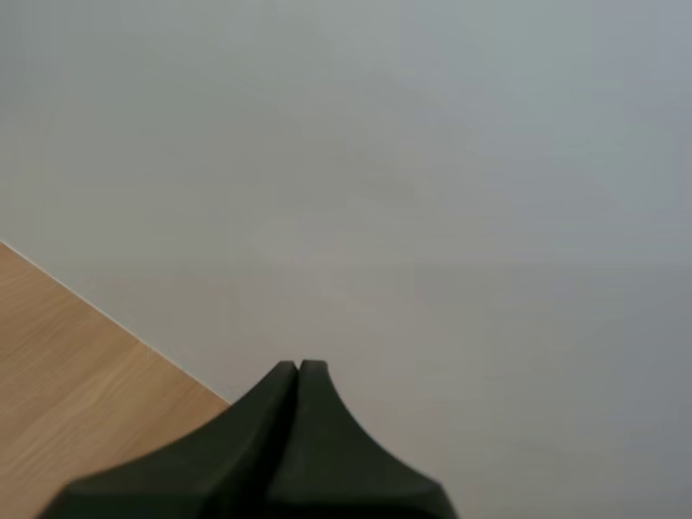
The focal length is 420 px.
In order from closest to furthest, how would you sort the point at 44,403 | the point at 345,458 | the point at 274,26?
the point at 345,458
the point at 274,26
the point at 44,403

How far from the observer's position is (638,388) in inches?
11.92

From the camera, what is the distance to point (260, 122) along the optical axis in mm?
319

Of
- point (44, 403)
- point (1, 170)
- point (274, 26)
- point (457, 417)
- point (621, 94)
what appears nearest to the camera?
point (621, 94)

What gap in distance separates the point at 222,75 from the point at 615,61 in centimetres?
25.6

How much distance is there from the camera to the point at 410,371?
37.8 centimetres

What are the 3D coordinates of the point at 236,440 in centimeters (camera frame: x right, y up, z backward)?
(-1.9, -2.9, -6.9)

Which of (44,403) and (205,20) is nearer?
(205,20)

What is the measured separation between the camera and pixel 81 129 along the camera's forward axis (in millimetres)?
396

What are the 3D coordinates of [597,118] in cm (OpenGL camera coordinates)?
(14.1, 8.3, -23.6)

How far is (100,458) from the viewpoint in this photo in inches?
16.01

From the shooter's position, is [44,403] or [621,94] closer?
[621,94]

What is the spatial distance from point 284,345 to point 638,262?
1.016ft

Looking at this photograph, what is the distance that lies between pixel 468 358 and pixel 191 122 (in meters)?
0.30

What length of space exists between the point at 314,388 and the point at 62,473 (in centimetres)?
42.2

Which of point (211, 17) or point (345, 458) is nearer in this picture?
point (345, 458)

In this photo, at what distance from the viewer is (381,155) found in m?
0.29

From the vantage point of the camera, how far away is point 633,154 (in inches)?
9.36

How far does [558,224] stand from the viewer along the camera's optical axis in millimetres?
272

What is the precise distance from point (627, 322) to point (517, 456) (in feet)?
0.55

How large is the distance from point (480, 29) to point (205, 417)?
0.46m

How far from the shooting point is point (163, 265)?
44.3 centimetres

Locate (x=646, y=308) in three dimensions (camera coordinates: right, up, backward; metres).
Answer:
(0.197, -0.030, -0.275)
